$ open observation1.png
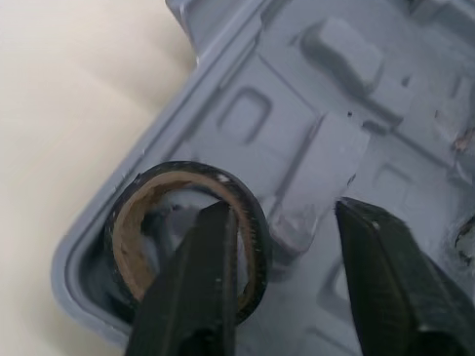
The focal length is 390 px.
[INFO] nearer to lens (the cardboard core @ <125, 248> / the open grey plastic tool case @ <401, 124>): cardboard core
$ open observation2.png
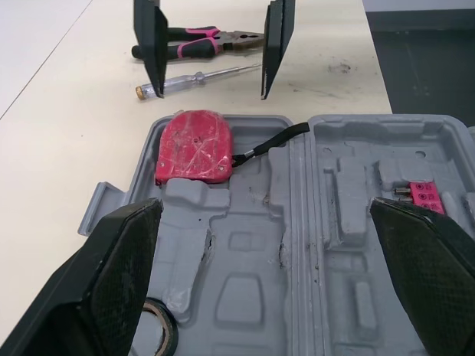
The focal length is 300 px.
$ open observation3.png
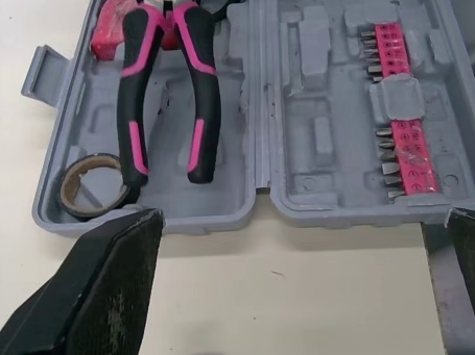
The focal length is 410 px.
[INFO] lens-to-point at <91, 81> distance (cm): 28.3
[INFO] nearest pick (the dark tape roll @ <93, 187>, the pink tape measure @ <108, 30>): dark tape roll
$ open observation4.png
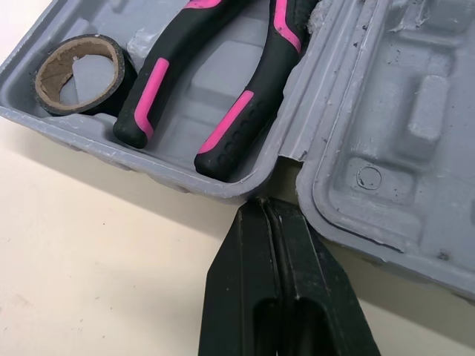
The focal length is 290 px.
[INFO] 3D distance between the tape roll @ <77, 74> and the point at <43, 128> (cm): 3.2
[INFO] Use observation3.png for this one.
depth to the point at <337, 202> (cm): 20.7
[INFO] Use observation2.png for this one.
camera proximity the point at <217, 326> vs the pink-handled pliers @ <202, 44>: point at <217, 326>
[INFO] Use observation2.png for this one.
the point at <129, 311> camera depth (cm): 7.2
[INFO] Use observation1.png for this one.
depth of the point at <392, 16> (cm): 17.9
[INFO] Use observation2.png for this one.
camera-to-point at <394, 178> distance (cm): 20.7
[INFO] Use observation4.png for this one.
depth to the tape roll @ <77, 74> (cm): 12.0
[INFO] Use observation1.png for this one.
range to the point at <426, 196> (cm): 14.6
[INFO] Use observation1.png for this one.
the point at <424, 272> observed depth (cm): 6.4
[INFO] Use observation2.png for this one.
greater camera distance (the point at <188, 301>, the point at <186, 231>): point at <186, 231>
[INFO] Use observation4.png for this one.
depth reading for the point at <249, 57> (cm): 11.6
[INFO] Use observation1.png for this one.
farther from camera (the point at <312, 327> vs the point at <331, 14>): point at <331, 14>
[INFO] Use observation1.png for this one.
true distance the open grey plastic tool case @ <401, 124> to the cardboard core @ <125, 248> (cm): 11.9
